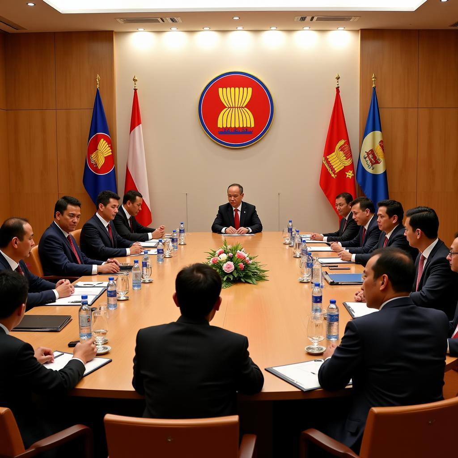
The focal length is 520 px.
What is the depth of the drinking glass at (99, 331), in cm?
277.0
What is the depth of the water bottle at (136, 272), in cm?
394.5
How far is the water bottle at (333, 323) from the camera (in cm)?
277.3
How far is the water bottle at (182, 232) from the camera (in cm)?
617.6
